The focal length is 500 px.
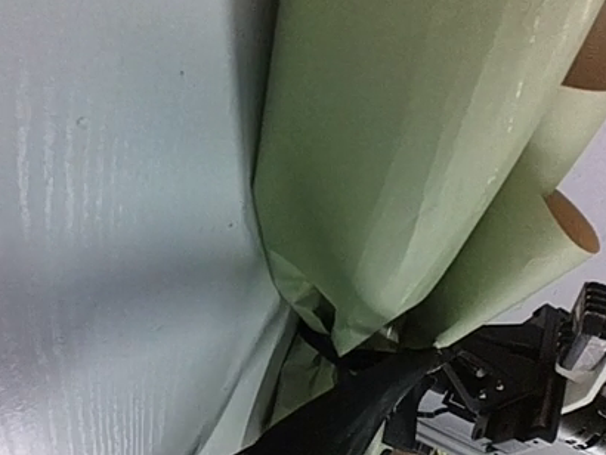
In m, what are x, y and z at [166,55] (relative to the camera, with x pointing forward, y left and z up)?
(0.086, 0.025, 0.032)

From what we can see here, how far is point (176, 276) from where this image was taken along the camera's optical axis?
12.0 cm

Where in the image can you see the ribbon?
(362,408)

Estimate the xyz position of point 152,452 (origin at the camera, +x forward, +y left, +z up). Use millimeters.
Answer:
(146, 47, -73)

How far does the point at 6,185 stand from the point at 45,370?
42 millimetres

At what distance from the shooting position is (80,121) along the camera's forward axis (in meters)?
0.075

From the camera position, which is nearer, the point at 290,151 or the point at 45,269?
the point at 45,269

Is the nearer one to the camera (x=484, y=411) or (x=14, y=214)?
(x=14, y=214)

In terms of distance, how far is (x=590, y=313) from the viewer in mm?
240

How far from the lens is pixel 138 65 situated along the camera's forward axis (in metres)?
0.081

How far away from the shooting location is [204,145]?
0.357 ft

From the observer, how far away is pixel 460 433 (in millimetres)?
852

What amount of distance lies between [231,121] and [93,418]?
0.079m

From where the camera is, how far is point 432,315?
18.8 cm

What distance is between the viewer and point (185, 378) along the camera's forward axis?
146mm

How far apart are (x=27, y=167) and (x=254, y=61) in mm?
62

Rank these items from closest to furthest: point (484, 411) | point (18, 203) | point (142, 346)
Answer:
point (18, 203)
point (142, 346)
point (484, 411)

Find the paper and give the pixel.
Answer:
[427,93]
